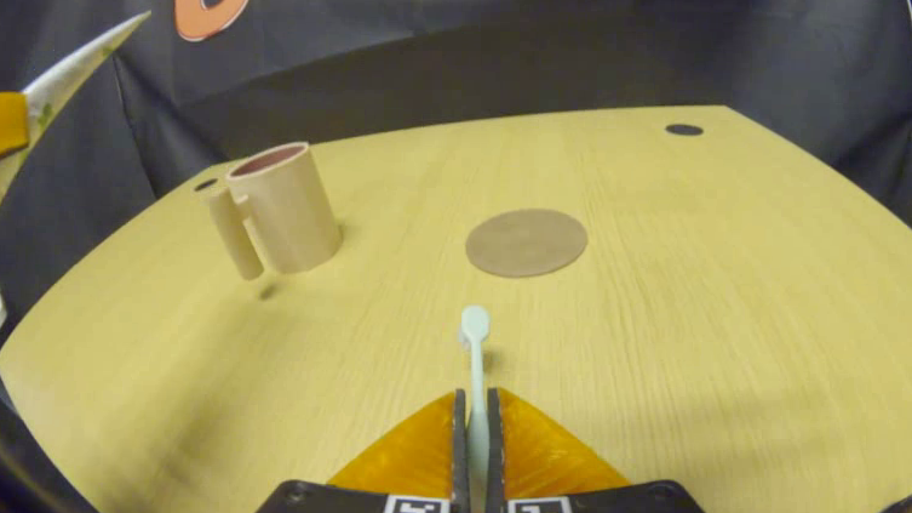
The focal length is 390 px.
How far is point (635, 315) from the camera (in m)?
0.21
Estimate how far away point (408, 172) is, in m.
0.49
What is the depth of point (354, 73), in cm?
63.1
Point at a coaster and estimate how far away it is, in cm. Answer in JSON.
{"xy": [526, 240], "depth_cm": 30.7}
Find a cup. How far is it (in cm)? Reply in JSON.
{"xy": [284, 205], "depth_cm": 28.4}
